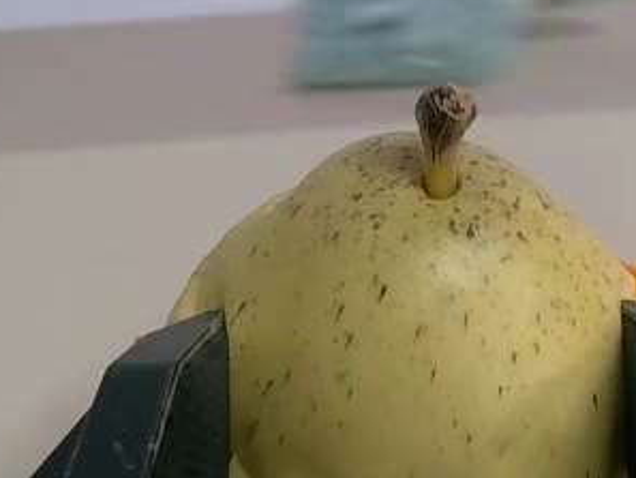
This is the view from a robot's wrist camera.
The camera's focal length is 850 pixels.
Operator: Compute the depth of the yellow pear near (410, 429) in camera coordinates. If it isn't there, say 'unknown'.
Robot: Close to 8.5 cm.
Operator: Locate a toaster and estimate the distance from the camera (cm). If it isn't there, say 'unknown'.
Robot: unknown
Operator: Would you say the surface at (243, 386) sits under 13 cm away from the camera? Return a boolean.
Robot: True
